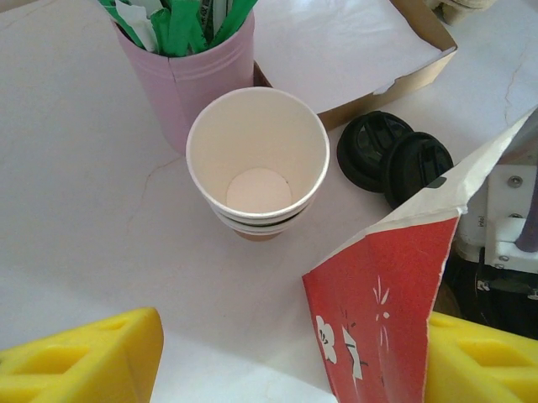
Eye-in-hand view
To place the cardboard box near column 419, row 16 at the paper cup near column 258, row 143, the robot would have to move it horizontally to the left in the image.
Sliding the cardboard box near column 419, row 16 over to the black lid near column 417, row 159 would move it in the image in this vertical direction: down.
To place the paper cup at the black lid, the robot would have to move it horizontally to the right in the image.
toward the cardboard box near column 419, row 16, the camera-relative depth direction for the paper cup: farther
For the cardboard box near column 419, row 16 versus the paper cup in the camera frame, the vertical direction is up.
